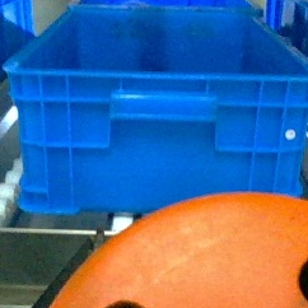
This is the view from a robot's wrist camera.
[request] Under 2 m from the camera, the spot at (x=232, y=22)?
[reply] yes
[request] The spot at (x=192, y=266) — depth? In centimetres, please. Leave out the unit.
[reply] 7.4
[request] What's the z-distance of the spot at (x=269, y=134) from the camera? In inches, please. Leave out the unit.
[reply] 20.5
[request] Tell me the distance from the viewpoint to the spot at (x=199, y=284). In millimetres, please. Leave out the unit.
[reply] 72
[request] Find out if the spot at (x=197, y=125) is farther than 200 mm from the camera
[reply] yes
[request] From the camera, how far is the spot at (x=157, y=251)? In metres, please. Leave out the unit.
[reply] 0.076
